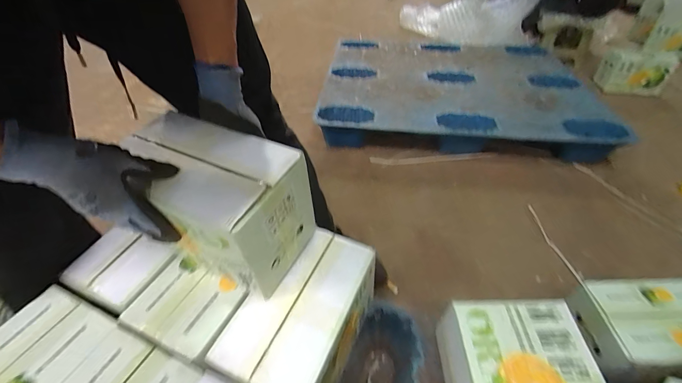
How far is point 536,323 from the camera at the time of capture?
1.602 ft

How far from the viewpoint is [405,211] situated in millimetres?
1097

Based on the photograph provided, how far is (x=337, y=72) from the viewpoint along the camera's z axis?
62.80 inches

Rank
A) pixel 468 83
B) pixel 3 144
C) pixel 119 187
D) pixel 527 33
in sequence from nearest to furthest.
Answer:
pixel 3 144, pixel 119 187, pixel 468 83, pixel 527 33

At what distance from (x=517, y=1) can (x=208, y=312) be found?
235.0 centimetres

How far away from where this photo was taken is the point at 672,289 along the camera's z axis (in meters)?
0.65

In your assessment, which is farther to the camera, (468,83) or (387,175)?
(468,83)

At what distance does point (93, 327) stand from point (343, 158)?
3.100 feet

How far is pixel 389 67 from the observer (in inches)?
65.10

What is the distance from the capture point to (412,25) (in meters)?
2.60

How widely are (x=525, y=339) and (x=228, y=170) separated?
491 mm

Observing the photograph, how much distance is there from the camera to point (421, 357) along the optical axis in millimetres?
598

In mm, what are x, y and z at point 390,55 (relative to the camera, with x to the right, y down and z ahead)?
(280, -765, 1786)

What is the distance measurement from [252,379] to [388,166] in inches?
37.54

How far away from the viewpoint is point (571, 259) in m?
0.92

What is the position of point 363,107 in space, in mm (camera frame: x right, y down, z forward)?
(94, -347, 1307)

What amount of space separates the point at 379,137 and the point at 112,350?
109.8cm

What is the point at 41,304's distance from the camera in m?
0.48

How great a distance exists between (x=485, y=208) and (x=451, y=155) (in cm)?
27.7

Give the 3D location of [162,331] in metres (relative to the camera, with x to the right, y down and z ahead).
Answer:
(-0.256, 0.201, 0.456)

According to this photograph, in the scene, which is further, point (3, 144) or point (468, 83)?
point (468, 83)

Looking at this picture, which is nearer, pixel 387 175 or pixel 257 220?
pixel 257 220

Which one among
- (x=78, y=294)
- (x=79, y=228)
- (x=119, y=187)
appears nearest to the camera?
(x=119, y=187)
